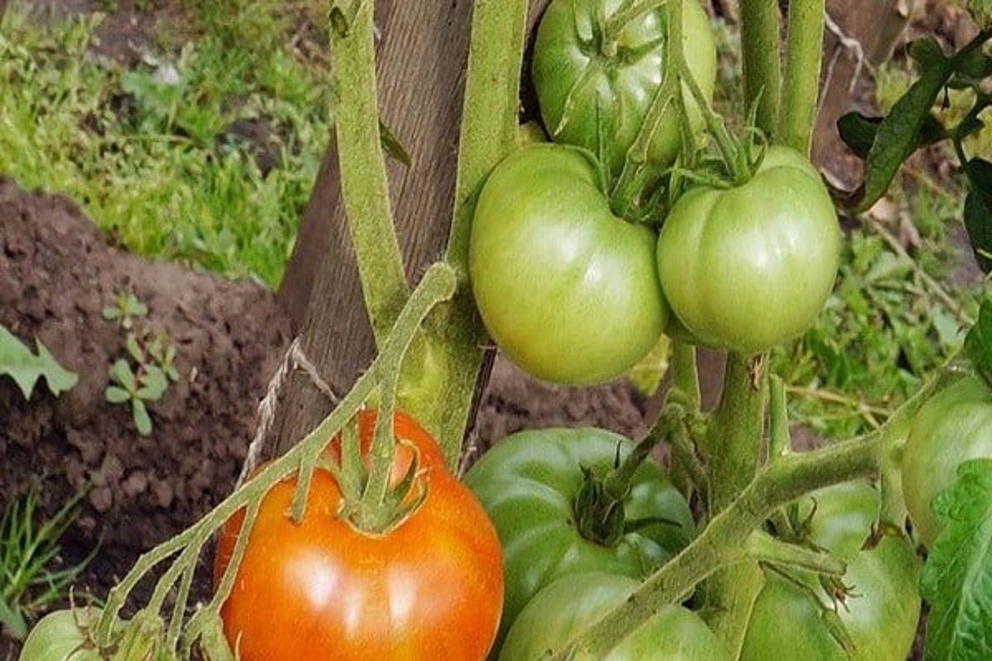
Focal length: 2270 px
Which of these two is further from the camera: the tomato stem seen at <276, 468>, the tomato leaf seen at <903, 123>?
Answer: The tomato leaf.
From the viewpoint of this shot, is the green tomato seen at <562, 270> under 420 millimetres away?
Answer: No.
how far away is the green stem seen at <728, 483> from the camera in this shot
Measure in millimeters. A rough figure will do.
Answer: 709 millimetres.
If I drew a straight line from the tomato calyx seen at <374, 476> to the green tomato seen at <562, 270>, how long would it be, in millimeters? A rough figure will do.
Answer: 84 millimetres.
